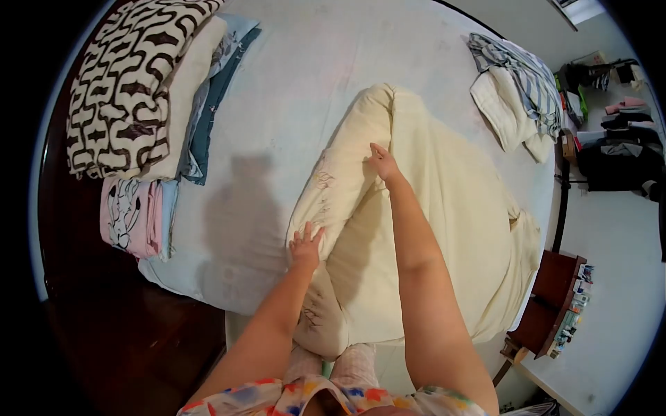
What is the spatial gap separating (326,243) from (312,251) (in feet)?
0.224

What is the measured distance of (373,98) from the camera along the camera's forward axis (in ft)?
1.878

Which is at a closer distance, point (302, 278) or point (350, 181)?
point (302, 278)

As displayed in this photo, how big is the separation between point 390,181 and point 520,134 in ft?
2.411

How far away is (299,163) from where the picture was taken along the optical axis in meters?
0.697

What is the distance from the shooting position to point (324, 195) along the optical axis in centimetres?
64.3

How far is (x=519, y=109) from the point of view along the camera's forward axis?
619 mm

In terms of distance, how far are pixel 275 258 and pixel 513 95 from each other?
118.5cm

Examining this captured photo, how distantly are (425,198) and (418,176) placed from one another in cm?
7.4

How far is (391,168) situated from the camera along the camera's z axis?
516mm

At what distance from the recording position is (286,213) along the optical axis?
0.705 meters

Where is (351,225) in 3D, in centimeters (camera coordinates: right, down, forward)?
(-0.4, 3.6, 70.2)

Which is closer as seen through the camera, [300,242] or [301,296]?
[301,296]

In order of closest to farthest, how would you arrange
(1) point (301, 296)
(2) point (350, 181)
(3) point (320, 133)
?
(1) point (301, 296)
(2) point (350, 181)
(3) point (320, 133)

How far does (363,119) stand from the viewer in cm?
59.9

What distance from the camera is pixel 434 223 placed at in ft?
2.194

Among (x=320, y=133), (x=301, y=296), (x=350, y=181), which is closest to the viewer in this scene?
(x=301, y=296)

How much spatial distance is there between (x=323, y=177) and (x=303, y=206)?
120 millimetres

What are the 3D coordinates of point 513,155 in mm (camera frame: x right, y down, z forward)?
(782, -290, 784)

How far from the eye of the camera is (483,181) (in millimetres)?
730

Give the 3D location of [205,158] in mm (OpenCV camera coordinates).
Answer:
(-549, -213, 637)

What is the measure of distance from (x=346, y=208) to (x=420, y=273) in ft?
1.248
